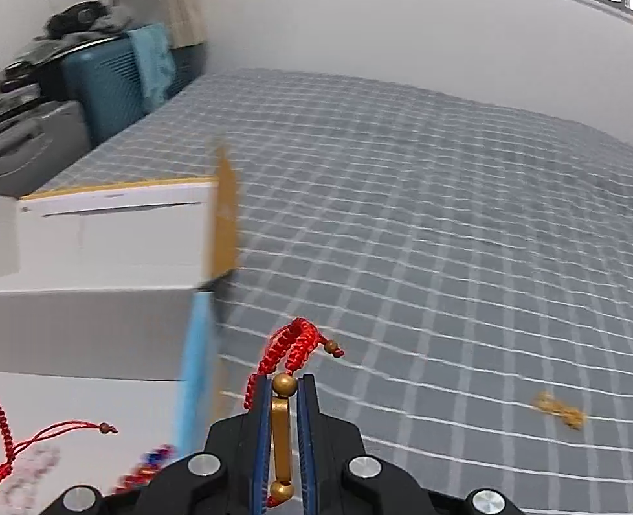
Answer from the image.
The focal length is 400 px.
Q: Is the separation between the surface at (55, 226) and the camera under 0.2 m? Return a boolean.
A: False
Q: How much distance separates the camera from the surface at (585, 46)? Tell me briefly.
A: About 0.797 m from the camera.
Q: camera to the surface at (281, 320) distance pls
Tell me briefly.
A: I'd say 0.418 m.
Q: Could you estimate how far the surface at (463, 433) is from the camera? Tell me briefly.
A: It's about 0.311 m away.
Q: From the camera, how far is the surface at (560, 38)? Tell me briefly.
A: About 0.817 m from the camera.
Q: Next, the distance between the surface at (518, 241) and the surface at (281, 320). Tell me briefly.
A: Around 0.401 m.
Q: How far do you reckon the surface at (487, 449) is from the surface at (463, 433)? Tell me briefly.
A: It's about 0.028 m.
